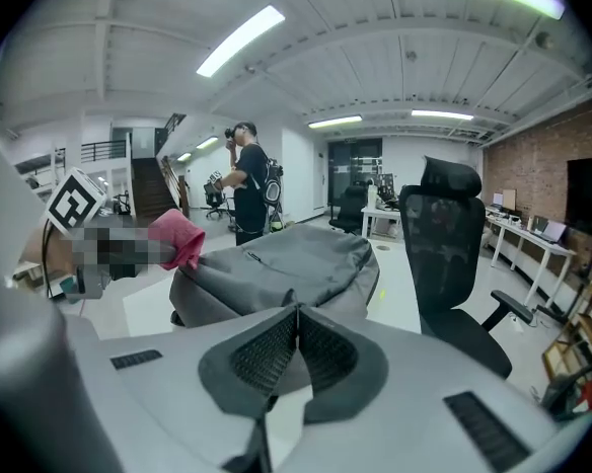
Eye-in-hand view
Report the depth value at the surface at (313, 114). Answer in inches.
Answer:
Estimated at 121.5 in.
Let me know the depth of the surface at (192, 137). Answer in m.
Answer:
Maybe 3.612 m.
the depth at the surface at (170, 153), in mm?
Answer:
It's roughly 4180 mm from the lens.
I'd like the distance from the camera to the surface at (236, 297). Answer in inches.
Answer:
The camera is 5.9 in from the surface at (236, 297).
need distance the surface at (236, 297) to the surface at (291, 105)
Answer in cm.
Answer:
Roughly 388.6 cm in a straight line.
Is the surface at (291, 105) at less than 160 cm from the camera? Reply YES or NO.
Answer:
NO
